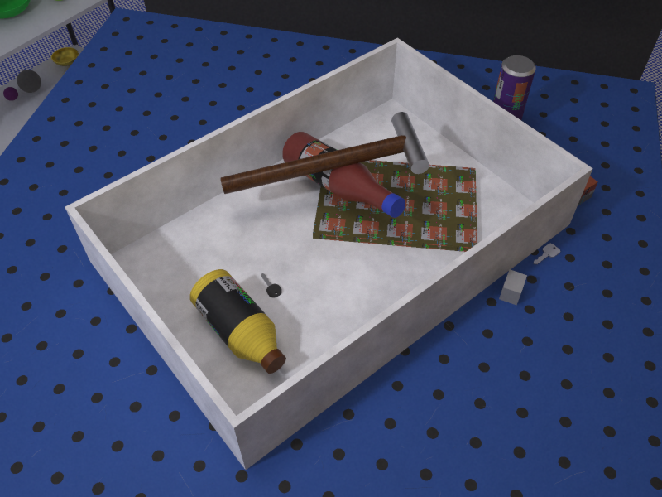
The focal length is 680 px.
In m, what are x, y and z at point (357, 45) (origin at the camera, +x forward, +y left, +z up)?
(1.321, -0.051, 0.397)

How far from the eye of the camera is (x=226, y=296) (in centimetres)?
87.1

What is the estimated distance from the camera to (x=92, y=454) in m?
0.811

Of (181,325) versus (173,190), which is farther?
(173,190)

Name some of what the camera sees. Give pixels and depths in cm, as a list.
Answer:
- key (271,287): 95.4 cm
- bottle (343,177): 98.2 cm
- block (513,287): 92.5 cm

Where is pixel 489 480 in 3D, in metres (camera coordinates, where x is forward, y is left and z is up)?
(0.789, -0.185, -0.271)

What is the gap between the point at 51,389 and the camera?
2.835 ft

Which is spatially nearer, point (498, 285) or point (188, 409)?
point (188, 409)

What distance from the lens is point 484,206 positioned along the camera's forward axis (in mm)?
1052

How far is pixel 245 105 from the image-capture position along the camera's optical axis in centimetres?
121.0

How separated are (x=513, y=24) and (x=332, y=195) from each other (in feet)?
2.002

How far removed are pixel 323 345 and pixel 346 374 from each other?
9.1 cm

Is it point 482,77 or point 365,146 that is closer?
point 365,146

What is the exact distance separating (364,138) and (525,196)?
28.3 centimetres

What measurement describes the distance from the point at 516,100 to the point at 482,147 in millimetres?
94

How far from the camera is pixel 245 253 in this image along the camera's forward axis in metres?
0.997

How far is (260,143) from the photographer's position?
1.059 metres

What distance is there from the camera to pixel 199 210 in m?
1.049
